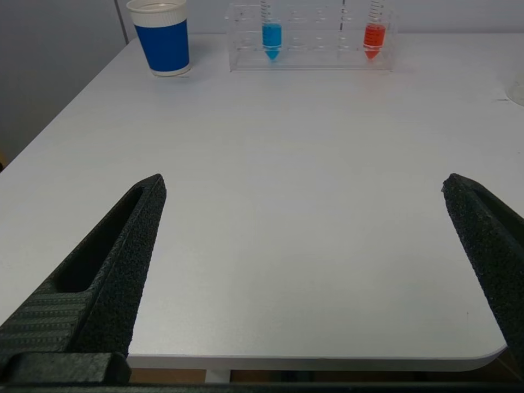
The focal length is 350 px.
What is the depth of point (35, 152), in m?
0.38
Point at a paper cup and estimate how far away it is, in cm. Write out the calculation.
Pixel: (163, 29)
Edges: (140, 38), (187, 35)
Span in pixels = √((187 − 140)² + (38 − 35)²) = 47 px
Actual span ≈ 6.4 cm
Distance = focal length × actual span / span in pixels = 350 × 6.4 / 47 = 47.7 cm
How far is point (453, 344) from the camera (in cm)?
21.2
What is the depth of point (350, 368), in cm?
21.2
